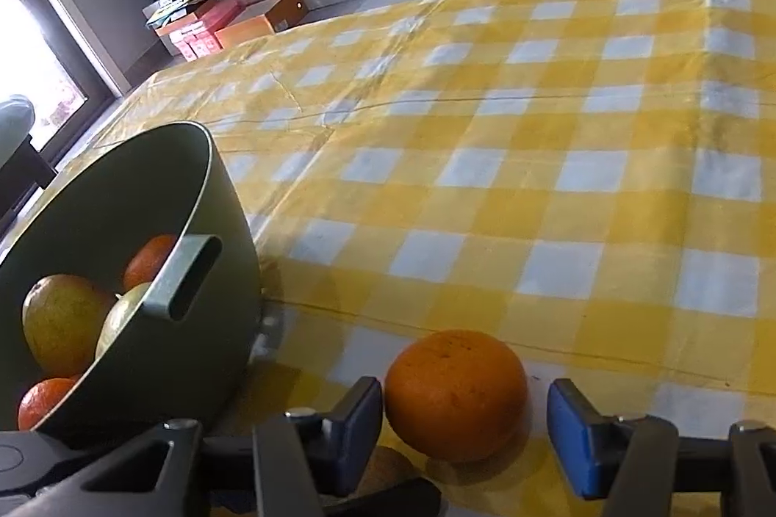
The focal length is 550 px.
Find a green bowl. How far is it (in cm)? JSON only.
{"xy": [177, 360], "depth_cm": 17.3}
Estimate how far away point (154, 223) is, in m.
0.29
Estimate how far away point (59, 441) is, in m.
0.13
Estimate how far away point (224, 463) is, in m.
0.09
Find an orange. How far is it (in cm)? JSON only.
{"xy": [455, 389], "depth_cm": 14.5}
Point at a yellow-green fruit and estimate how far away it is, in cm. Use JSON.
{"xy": [62, 316], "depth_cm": 22.5}
